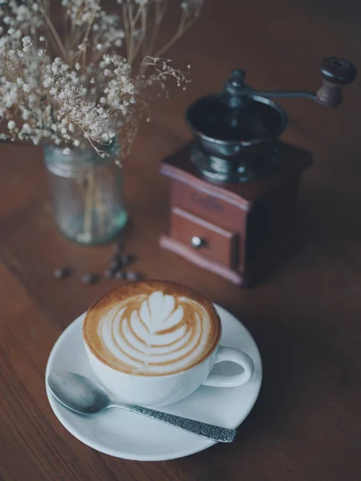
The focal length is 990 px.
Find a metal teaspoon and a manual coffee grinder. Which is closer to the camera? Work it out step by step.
Metal teaspoon: pixel (100, 400), depth ≈ 71.0 cm
Manual coffee grinder: pixel (241, 177), depth ≈ 81.1 cm
Compare the depths: 71.0 < 81.1
Closer: metal teaspoon
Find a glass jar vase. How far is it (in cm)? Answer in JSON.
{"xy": [86, 194], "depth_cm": 87.7}
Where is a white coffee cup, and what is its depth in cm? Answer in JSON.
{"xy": [171, 381], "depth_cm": 68.6}
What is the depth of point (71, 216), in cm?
89.6
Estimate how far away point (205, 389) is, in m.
0.724
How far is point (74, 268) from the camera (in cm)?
85.2
